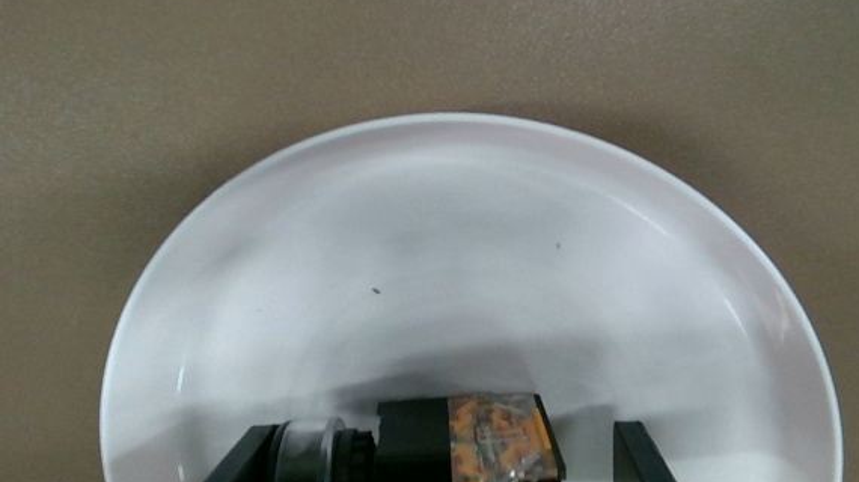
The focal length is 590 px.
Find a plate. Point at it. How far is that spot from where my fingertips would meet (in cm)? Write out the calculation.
Where the fingertips would meet: pixel (447, 436), depth ≈ 16.4 cm
Plate: pixel (419, 255), depth ≈ 15.0 cm
Ahead = object depth − fingertip depth = 15.0 − 16.4 = -1.4 cm
Right of the fingertips ≈ -0.6 cm
Down from the fingertips ≈ -5.2 cm
Straight-line distance = √(ahead² + right² + down²) = √((-1.4)² + (-0.6)² + (-5.2)²) = 5.4 cm
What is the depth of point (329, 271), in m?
0.152
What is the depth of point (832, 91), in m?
0.138
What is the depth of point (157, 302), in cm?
14.2
